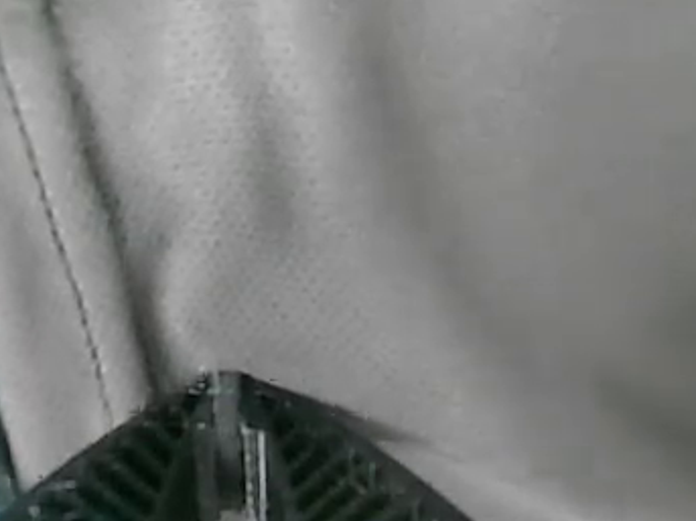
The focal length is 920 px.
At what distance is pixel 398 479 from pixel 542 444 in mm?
32

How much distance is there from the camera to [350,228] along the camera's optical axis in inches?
4.54

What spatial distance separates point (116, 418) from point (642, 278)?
2.76 inches

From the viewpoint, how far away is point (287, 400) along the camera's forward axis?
0.12m

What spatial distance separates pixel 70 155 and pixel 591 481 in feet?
0.27

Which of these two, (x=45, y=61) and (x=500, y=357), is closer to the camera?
(x=45, y=61)

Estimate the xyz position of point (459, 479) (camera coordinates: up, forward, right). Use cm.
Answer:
(-2.9, 12.6, 1.5)

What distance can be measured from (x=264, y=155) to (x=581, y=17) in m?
0.04

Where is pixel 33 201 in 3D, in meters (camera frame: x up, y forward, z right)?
(0.007, 0.108, -0.037)

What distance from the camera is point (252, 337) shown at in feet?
0.39

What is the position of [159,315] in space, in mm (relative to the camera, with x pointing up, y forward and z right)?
(-7, 116, -24)

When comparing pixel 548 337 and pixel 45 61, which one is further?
pixel 548 337

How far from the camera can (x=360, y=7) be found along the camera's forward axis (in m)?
0.11

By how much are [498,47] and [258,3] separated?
2.9cm

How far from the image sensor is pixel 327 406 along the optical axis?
122mm

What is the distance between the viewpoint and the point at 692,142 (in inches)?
4.55

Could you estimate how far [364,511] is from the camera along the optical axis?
0.324ft

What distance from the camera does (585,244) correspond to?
0.12 metres

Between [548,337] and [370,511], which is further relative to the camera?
[548,337]

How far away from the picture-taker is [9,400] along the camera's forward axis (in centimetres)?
11.5

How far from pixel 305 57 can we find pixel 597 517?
0.07 meters
